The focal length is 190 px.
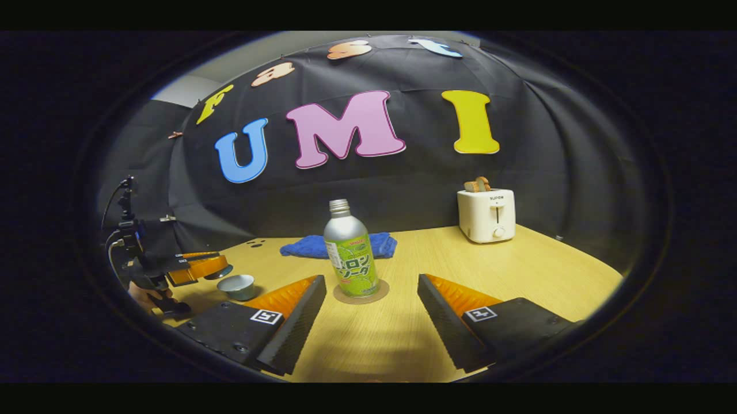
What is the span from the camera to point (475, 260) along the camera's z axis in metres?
0.35

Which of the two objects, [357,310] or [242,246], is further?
[242,246]

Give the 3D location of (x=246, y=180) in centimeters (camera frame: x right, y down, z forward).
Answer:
(-48.8, -13.8, 59.6)

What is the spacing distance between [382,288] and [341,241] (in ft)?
0.48

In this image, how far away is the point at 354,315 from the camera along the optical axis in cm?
23.8

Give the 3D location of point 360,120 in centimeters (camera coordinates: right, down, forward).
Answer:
(-3.0, -33.2, 52.2)

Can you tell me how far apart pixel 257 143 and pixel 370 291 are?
674 millimetres

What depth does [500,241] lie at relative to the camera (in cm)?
41.1

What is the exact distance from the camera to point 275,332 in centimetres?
6.2

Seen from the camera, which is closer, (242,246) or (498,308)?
(498,308)

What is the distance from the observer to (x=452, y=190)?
0.58 m

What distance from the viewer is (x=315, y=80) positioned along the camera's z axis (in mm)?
480

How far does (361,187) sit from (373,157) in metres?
0.12

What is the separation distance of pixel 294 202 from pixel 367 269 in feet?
1.57

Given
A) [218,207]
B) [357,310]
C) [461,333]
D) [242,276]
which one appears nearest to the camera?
[461,333]

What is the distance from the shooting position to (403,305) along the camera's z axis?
252mm

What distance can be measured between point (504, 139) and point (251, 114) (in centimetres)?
96.1

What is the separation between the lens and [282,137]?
0.56 metres

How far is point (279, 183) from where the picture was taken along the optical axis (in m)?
0.62

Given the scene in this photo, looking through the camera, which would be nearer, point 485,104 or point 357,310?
point 357,310

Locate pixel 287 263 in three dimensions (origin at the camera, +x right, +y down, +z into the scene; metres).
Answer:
(-0.236, 0.166, 0.467)

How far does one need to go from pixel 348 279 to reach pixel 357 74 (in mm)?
696

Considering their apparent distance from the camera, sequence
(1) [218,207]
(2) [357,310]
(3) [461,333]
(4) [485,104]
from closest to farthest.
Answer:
(3) [461,333] → (2) [357,310] → (4) [485,104] → (1) [218,207]
